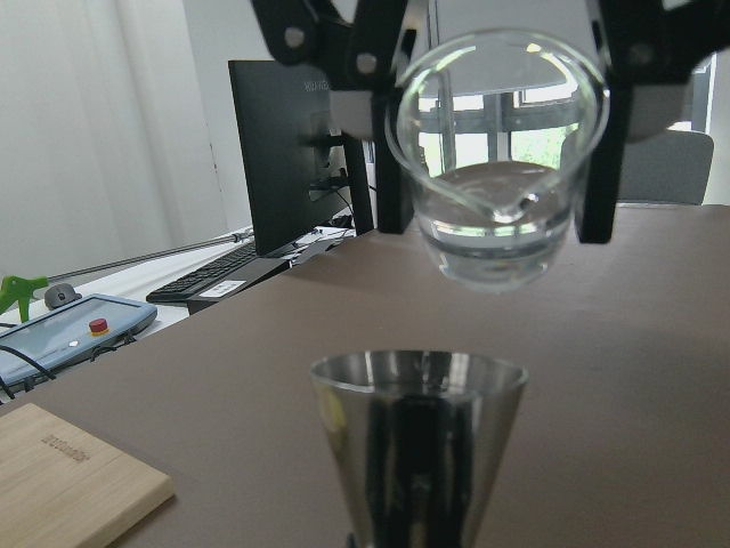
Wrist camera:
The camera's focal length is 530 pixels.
| pixel 525,69 distance from viewpoint | 12 cm |
| pixel 170,56 distance from viewpoint | 223 cm |
| shallower of pixel 522,81 and pixel 128,146 | pixel 522,81 |
